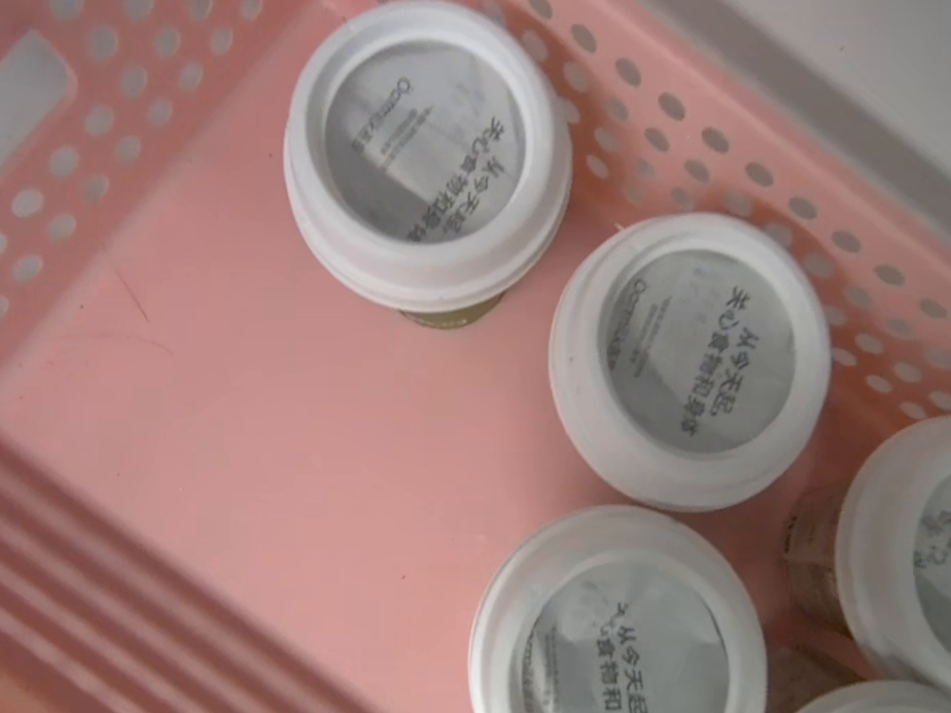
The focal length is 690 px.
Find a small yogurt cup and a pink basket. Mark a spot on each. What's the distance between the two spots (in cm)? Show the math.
Small yogurt cup: at (425, 128), depth ≈ 17.0 cm
Pink basket: at (47, 531), depth ≈ 21.8 cm
Difference across the image ≈ 16.2 cm
Depth difference = 21.8 - 17.0 = 4.8 cm
Distance = sqrt(difference across the image^2 + depth difference^2) = sqrt(16.2^2 + 4.8^2) = 16.9 cm
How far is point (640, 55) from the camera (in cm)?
18.7
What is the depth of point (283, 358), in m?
0.232
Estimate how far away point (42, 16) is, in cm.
16.3
